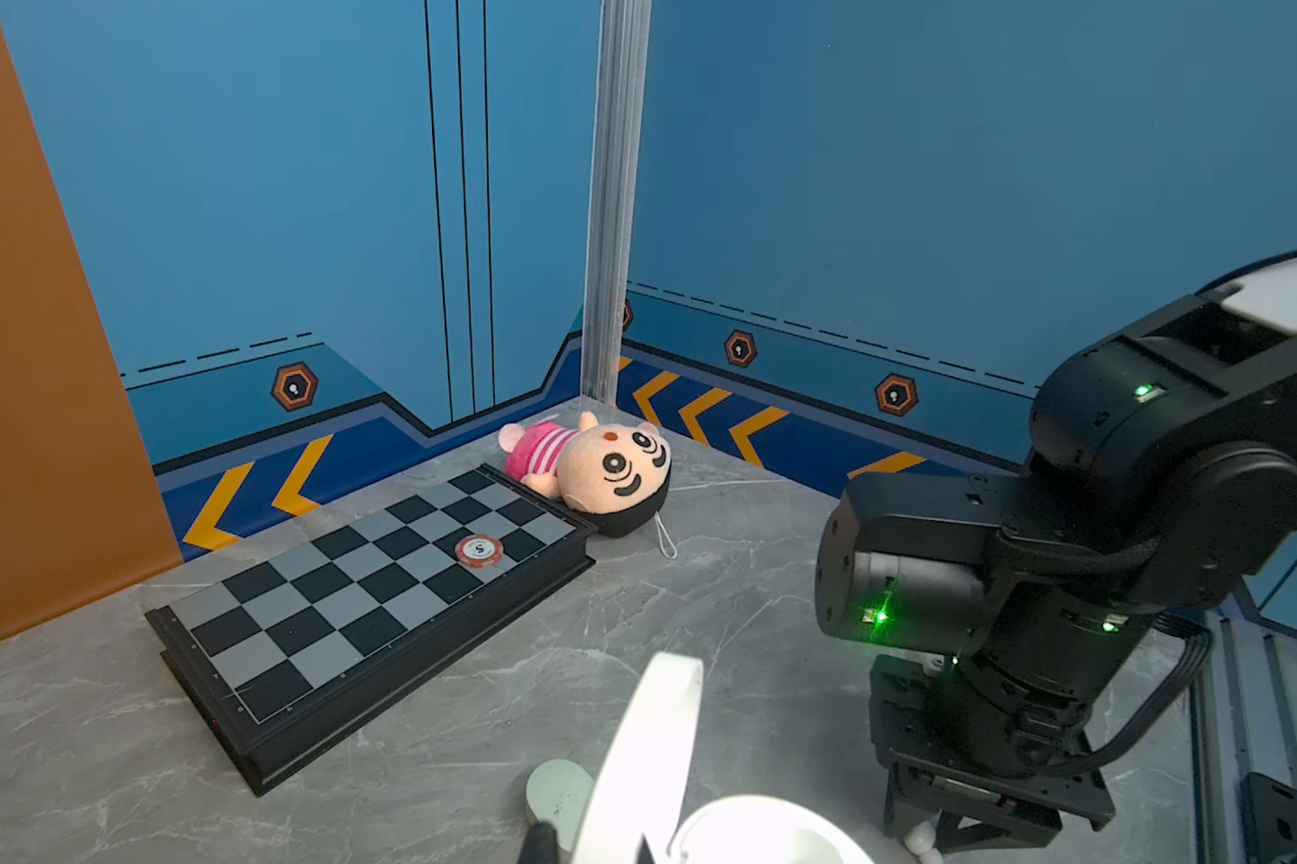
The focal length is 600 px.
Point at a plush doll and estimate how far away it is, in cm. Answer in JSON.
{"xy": [598, 465], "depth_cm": 56.8}
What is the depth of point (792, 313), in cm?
73.3
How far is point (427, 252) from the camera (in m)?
0.65
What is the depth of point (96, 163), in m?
0.42
